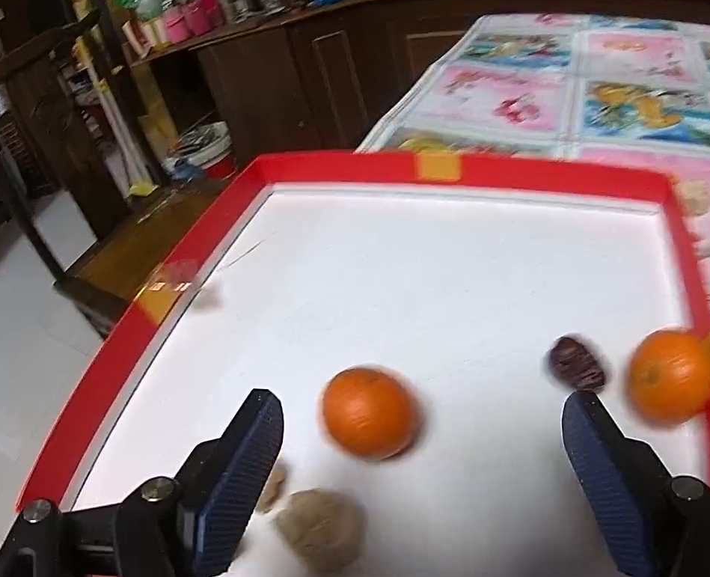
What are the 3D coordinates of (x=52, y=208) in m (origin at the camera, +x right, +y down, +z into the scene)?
(-2.245, -0.548, 2.828)

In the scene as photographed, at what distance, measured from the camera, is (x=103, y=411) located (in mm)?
194

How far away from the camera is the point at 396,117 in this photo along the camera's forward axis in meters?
0.364

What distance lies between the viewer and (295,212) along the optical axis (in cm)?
28.9

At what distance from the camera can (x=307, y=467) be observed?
0.545ft

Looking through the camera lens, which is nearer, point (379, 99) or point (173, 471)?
point (173, 471)

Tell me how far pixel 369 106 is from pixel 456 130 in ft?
4.027

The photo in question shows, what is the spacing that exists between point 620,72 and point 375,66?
1133 millimetres

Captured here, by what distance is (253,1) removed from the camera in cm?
145.2

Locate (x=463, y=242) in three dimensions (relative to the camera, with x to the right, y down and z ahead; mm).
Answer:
(56, -24, 236)

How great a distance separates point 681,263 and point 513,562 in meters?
0.153

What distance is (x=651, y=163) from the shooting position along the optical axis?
25.9 cm

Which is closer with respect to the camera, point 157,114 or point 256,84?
point 256,84

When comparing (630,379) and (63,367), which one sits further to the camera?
(63,367)

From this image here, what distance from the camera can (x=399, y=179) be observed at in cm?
27.3

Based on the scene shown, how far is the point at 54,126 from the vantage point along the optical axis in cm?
83.4

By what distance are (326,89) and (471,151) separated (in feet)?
4.091
